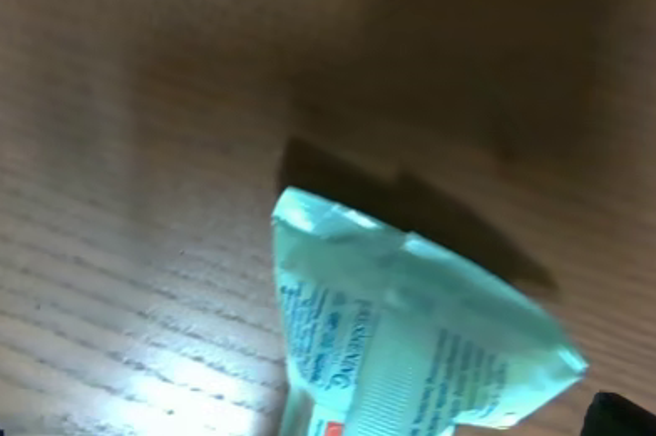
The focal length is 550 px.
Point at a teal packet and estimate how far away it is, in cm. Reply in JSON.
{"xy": [427, 353], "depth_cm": 11.6}
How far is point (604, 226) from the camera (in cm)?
15.0
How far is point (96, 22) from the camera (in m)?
0.136
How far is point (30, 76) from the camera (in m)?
0.139
